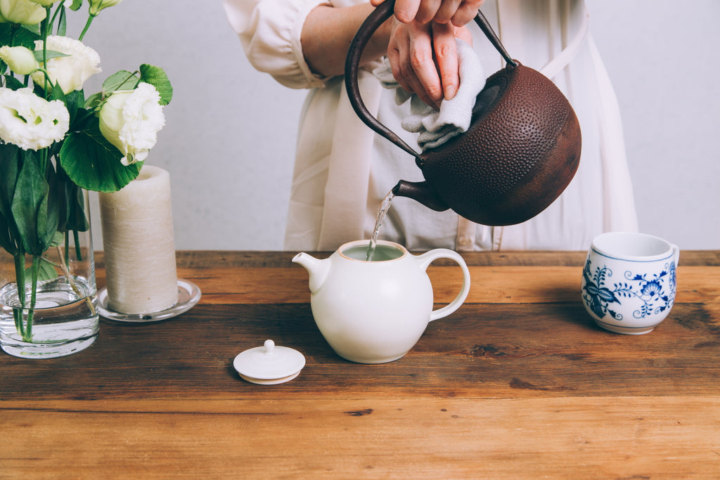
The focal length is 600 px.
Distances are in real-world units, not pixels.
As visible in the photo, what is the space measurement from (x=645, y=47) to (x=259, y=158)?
136 centimetres

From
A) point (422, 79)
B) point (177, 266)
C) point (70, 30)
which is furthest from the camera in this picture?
point (70, 30)

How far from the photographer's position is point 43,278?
741 mm

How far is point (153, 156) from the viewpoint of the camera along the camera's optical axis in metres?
2.03

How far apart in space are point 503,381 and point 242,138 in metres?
1.54

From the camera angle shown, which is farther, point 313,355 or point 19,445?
point 313,355

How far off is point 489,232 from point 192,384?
67 cm

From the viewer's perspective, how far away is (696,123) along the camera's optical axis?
2113 millimetres

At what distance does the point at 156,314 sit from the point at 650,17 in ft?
6.22

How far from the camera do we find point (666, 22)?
200cm

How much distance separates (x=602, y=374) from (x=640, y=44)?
1.66 meters

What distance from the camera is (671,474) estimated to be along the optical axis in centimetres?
57

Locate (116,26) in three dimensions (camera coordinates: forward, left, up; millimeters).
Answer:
(1879, 762, 668)

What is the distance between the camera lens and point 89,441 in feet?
1.98

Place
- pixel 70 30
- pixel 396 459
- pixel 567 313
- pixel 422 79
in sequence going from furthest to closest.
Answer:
pixel 70 30, pixel 567 313, pixel 422 79, pixel 396 459

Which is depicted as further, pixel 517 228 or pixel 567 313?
pixel 517 228

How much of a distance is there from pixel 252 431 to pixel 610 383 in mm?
417

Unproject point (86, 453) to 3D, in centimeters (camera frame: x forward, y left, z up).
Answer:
(59, 27, -21)

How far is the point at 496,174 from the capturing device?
0.66m

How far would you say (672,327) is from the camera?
844 mm

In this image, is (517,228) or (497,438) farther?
(517,228)

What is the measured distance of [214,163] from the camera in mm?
2057

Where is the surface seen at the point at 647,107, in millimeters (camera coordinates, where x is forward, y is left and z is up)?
(2086, -997, 461)
